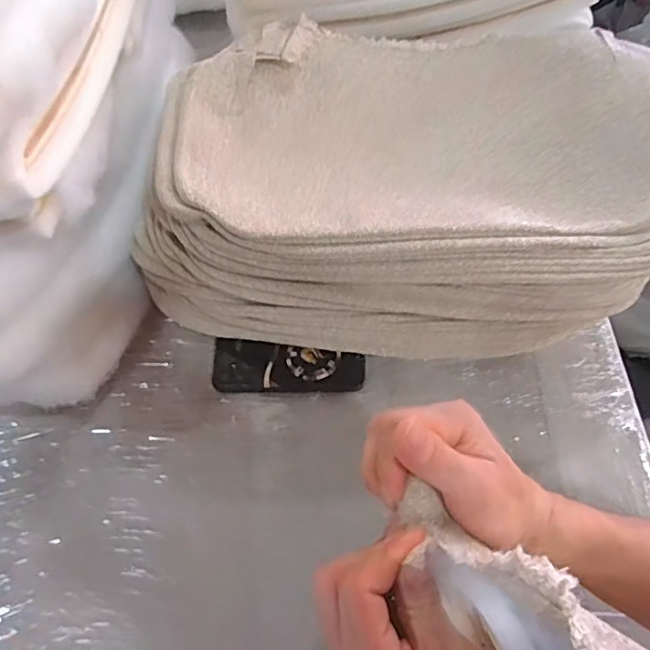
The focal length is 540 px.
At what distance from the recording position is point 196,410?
59.9 centimetres

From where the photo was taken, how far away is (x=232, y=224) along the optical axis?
0.439 metres

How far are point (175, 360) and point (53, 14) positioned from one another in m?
0.353

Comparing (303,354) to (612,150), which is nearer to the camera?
(612,150)

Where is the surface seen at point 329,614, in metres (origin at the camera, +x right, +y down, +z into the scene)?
(0.003, 0.158, 0.297)

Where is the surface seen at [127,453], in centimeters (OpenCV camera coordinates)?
(-20.9, 13.7, 59.1)

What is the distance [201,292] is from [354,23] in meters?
0.372

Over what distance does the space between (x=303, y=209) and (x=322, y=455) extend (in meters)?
0.254

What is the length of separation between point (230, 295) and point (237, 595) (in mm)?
280

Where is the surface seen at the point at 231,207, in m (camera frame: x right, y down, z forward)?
(-0.076, -0.096, 0.448)

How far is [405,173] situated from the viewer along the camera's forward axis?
50.2 centimetres

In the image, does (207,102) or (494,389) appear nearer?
(207,102)

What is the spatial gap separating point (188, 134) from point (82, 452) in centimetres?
35.0

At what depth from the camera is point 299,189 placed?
0.481m

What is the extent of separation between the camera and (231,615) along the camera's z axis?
506 millimetres

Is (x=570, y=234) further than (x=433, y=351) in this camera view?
No

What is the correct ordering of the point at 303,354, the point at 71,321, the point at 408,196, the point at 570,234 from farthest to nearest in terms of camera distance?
the point at 303,354, the point at 71,321, the point at 408,196, the point at 570,234

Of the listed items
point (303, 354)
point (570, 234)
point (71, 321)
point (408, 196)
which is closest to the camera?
point (570, 234)

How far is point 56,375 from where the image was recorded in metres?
0.544

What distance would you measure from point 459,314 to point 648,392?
1010mm

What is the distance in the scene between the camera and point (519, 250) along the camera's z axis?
42.9 cm

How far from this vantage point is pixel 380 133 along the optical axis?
524mm

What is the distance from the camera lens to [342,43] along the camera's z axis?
0.560 metres
